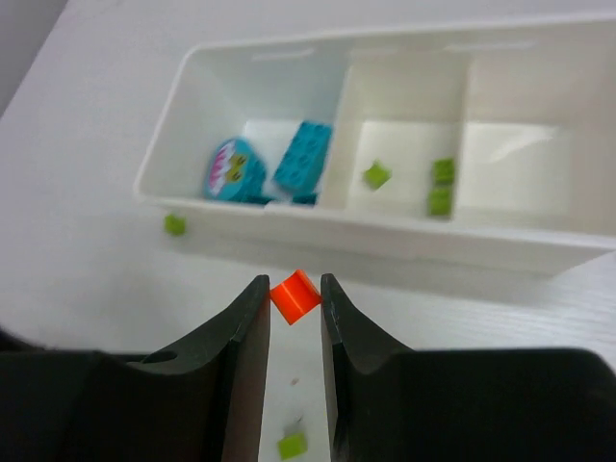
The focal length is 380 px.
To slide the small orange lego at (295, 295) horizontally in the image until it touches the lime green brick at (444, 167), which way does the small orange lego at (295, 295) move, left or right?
right
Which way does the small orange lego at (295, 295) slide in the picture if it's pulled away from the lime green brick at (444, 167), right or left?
left
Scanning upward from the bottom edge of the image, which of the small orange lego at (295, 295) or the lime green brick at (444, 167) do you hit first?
the small orange lego
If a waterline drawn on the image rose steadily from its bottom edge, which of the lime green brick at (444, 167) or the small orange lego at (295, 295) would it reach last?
the lime green brick
